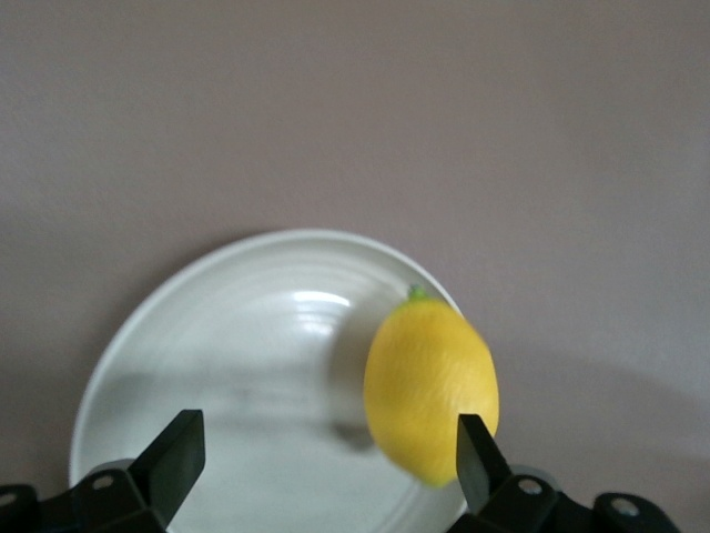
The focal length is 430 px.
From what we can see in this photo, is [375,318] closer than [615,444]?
Yes

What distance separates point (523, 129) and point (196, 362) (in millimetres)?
233

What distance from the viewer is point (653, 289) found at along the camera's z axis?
331 mm

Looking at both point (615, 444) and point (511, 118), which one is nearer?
point (511, 118)

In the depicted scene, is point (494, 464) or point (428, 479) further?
point (428, 479)

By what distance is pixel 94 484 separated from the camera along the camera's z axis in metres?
0.10

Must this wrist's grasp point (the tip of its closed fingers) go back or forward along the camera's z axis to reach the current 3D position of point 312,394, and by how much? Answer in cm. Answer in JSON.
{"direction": "forward", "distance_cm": 3.6}

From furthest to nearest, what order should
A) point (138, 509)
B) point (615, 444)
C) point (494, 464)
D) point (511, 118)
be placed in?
point (615, 444)
point (511, 118)
point (494, 464)
point (138, 509)

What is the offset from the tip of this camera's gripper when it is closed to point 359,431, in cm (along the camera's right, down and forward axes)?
(1.1, 1.8, 5.0)

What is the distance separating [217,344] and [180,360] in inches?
0.62

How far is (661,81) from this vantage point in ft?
1.08

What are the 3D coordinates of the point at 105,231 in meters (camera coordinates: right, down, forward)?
(-0.101, -0.016, 0.171)

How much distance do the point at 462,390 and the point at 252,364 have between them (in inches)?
3.57

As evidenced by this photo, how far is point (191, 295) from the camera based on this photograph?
0.17 m

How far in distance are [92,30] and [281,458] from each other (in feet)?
0.64

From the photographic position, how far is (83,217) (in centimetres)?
16.8

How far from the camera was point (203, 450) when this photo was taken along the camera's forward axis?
15.2 centimetres

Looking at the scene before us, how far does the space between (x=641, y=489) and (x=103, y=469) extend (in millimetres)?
379

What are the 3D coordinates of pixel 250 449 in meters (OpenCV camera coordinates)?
(-0.047, 0.078, 0.188)

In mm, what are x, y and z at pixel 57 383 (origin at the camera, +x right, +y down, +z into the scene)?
(-118, 44, 167)

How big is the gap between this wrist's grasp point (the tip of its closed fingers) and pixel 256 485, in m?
0.05

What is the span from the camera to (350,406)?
0.21 meters

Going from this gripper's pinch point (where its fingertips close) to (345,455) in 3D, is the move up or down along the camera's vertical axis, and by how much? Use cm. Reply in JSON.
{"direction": "down", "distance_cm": 2.7}

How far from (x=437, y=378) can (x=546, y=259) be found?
0.15 meters

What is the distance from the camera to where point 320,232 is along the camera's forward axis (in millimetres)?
191

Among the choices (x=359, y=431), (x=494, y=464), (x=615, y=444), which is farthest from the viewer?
(x=615, y=444)

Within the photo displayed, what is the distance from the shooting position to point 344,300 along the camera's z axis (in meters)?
0.20
